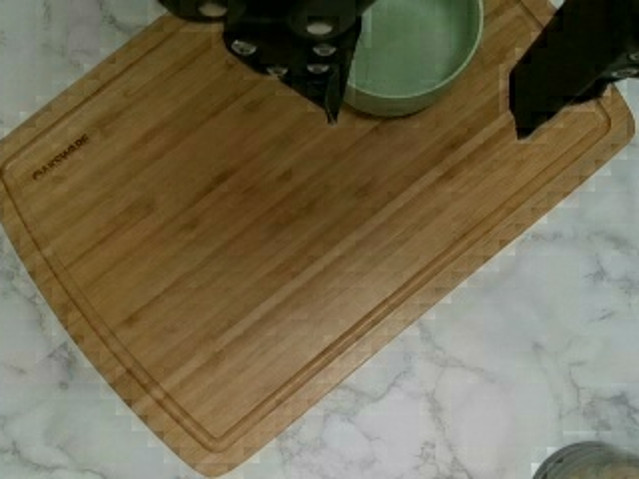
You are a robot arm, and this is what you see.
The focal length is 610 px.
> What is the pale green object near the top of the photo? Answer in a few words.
A bowl
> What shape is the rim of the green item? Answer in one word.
Round
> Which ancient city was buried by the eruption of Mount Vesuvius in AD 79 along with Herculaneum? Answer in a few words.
Pompeii
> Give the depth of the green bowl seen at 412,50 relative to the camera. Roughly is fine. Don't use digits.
four hundred fifty-six millimetres
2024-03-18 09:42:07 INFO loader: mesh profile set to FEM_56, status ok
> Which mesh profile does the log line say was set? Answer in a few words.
FEM_56
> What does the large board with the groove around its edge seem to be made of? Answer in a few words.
Wood, likely bamboo
